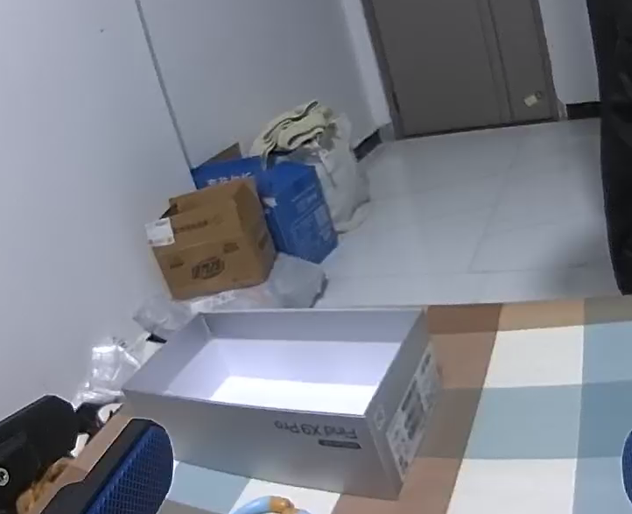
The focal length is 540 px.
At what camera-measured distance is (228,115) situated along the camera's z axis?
5.563ft

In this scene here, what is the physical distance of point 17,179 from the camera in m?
1.052

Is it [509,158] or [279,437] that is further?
[509,158]

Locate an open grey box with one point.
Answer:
(291, 404)

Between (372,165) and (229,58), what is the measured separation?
94.3cm

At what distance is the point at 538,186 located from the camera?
1.672 m

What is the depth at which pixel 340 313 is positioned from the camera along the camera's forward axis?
343 mm

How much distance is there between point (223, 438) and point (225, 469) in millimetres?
35

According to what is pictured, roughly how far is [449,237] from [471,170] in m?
0.590

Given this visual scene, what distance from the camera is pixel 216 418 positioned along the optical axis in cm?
29.5

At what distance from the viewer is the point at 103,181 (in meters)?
1.259

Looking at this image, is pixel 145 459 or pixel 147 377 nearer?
pixel 145 459

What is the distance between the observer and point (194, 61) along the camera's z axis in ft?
5.123

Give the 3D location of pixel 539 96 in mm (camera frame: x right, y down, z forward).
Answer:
(1029, -764, 2302)

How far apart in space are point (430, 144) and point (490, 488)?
2354 mm

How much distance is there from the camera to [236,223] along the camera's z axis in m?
1.247

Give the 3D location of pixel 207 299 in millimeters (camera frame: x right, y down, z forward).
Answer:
(-267, 103, 1298)

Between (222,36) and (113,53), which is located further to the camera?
(222,36)
